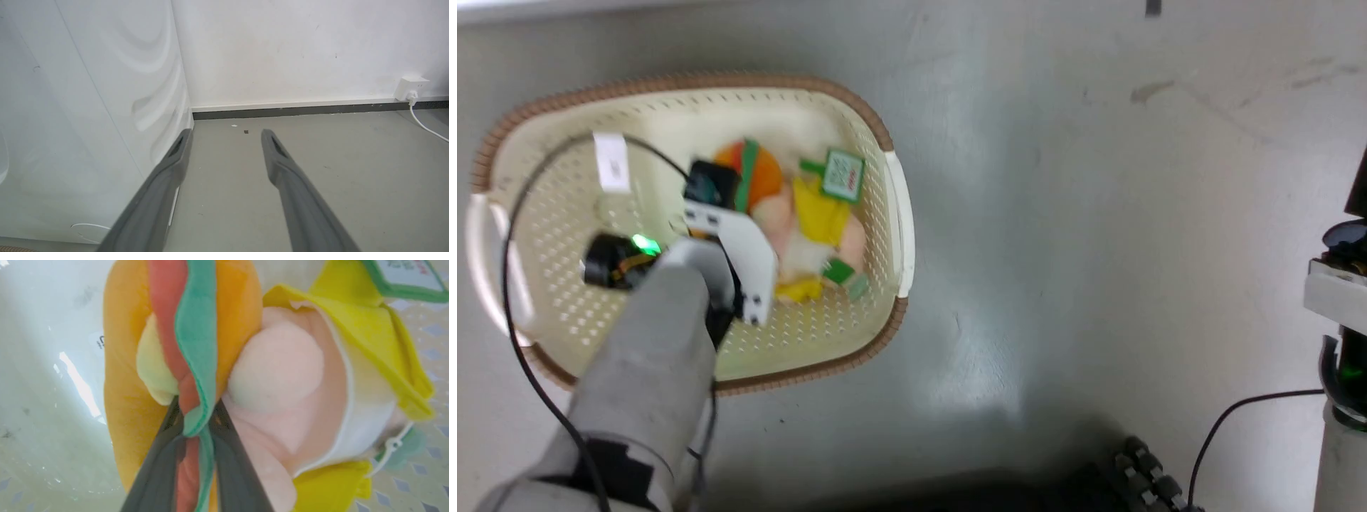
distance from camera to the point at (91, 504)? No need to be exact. 155 millimeters
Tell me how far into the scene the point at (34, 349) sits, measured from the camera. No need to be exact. 129 millimeters
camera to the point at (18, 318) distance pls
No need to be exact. 119 millimeters
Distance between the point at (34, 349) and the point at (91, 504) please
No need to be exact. 124 millimeters
